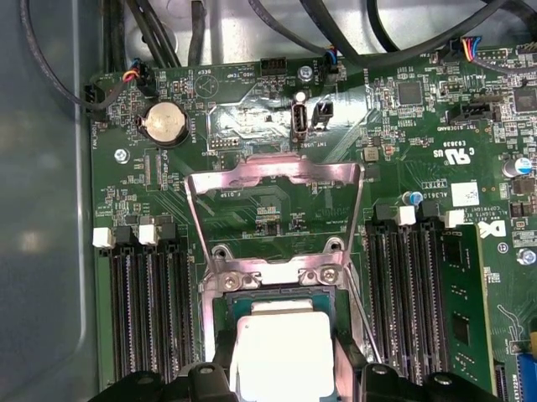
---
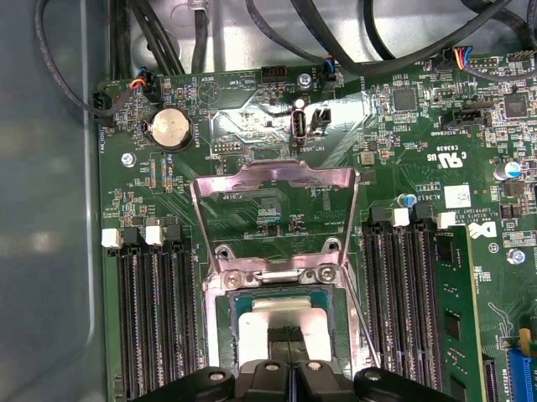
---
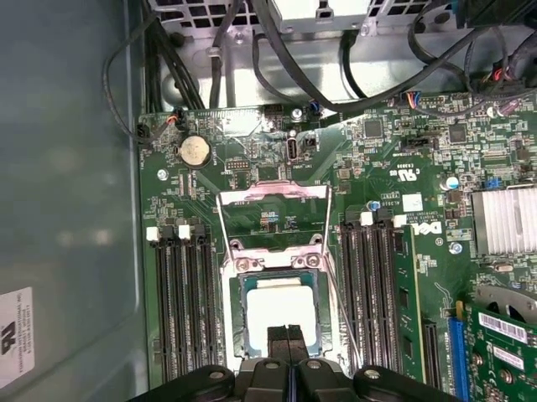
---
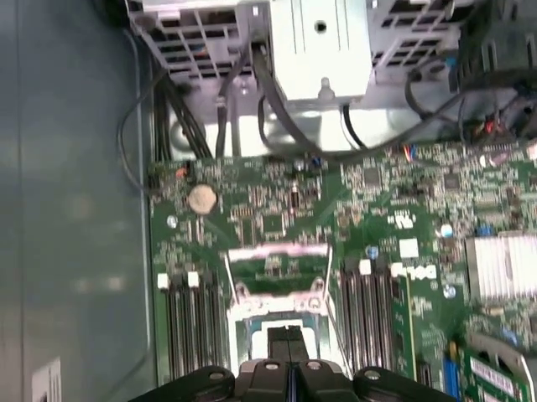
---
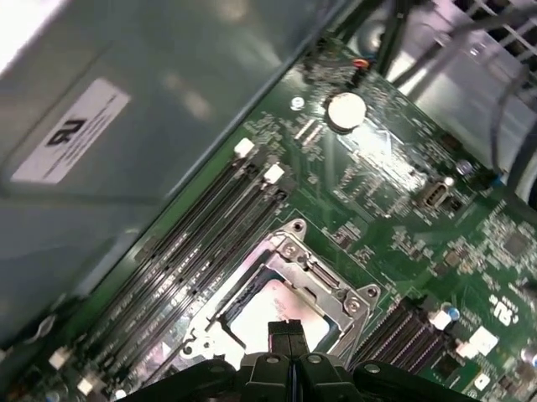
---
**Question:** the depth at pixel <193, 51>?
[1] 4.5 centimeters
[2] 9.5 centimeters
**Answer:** 2

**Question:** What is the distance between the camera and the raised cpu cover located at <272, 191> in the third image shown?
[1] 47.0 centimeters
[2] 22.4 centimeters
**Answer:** 2

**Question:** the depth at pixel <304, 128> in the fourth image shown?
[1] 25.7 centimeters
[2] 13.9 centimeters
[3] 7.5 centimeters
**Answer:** 1

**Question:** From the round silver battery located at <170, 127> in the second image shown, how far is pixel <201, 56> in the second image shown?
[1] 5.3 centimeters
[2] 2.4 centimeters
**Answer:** 1

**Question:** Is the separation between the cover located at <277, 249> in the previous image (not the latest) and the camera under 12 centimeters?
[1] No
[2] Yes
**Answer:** 1

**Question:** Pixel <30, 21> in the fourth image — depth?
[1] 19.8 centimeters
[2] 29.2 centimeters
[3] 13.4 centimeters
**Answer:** 3

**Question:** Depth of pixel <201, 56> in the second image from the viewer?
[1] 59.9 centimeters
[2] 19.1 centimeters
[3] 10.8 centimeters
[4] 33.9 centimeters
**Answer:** 2

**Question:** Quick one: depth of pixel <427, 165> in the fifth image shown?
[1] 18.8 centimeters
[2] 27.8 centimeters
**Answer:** 1

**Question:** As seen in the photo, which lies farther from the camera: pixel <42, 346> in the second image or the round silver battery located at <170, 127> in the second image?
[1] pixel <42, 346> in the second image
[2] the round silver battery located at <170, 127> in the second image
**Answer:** 2

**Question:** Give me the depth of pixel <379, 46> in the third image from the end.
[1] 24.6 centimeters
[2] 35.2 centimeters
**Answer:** 1

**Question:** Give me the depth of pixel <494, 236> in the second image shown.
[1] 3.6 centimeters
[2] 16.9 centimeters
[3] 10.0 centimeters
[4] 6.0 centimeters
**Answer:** 2

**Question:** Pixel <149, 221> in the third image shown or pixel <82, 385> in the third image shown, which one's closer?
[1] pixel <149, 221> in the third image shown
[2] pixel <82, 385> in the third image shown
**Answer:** 2

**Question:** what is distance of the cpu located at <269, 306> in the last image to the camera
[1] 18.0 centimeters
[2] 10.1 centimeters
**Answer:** 1

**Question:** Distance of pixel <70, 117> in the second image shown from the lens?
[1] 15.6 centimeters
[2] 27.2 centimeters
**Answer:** 1

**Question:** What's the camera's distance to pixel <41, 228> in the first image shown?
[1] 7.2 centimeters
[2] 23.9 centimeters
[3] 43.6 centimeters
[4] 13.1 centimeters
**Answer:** 4

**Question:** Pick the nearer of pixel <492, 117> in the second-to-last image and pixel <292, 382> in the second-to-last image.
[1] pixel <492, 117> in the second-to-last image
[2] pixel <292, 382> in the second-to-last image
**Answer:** 2

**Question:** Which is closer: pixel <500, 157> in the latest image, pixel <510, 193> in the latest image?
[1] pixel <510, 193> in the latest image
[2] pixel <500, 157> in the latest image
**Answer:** 1

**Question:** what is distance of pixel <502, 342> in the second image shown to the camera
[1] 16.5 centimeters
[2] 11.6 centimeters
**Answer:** 1

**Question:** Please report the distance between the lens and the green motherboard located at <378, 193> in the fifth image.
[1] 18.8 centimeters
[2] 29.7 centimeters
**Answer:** 1

